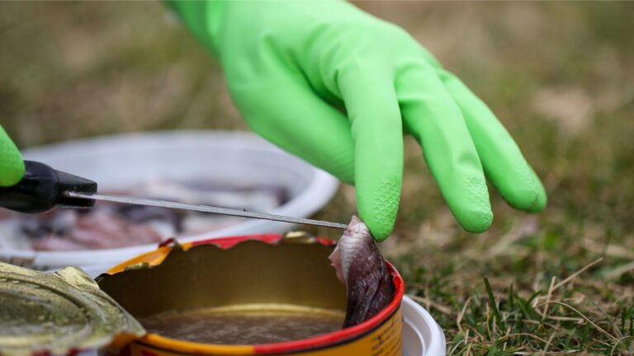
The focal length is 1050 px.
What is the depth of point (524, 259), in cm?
58.1
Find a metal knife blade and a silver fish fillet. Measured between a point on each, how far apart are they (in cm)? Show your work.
Metal knife blade: pixel (200, 208), depth ≈ 43.5 cm
Silver fish fillet: pixel (361, 274), depth ≈ 41.9 cm
Offset across the image ≈ 7.1 cm
Depth offset = 43.5 - 41.9 = 1.6 cm
Distance = √(offset across the image² + depth offset²) = √(7.1² + 1.6²) = 7.3 cm
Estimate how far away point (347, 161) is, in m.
0.486
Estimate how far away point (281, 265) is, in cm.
48.3
